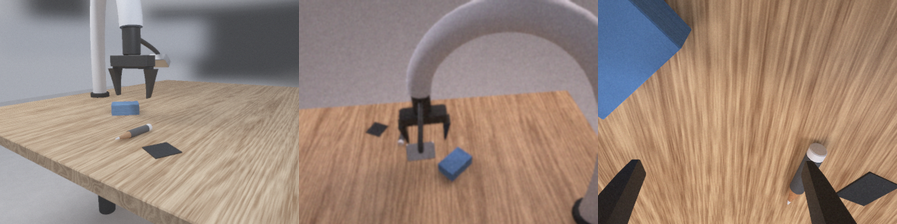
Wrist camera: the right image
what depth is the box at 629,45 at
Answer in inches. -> Somewhere near 5.0 inches.
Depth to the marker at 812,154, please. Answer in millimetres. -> Looks like 221 millimetres.
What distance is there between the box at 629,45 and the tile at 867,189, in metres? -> I'd say 0.311 metres.
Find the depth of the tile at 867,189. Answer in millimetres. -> Its depth is about 286 millimetres.
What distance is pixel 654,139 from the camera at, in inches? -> Looks like 8.9 inches.
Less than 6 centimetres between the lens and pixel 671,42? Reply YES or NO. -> NO
